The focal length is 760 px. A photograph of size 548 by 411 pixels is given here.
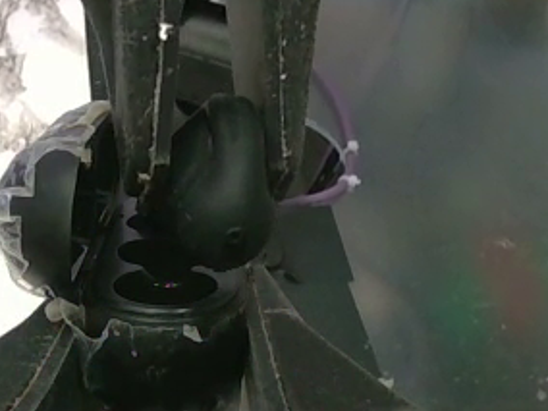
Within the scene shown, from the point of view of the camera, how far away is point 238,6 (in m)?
0.11

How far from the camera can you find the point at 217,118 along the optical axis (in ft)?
0.34

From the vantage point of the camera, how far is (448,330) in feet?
1.61

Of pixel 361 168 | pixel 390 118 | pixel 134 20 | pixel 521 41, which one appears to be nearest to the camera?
pixel 134 20

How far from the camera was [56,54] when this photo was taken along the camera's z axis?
0.61 metres

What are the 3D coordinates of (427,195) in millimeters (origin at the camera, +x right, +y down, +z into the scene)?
(112, -7, 571)

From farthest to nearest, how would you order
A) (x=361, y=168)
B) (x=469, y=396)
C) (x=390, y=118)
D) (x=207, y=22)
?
(x=390, y=118)
(x=361, y=168)
(x=469, y=396)
(x=207, y=22)

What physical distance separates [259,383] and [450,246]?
467mm

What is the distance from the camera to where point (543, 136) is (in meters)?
0.65

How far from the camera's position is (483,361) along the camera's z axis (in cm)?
47.9

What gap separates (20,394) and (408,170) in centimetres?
52.1

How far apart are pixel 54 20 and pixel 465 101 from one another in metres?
0.36

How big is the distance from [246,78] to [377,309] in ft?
1.30

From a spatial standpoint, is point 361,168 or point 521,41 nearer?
point 361,168

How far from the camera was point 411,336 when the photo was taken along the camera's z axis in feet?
1.58

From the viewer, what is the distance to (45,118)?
555 mm

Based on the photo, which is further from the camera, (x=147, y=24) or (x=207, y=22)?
(x=207, y=22)

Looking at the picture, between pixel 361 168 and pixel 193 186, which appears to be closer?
pixel 193 186

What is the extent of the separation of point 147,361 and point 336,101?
21.40 inches

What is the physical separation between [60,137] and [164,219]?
19 mm

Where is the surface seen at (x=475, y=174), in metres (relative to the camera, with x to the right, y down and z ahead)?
(0.154, -0.024, 0.598)

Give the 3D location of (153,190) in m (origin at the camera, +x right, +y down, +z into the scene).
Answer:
(-0.017, -0.002, 0.106)

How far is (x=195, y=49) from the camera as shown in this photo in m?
0.42
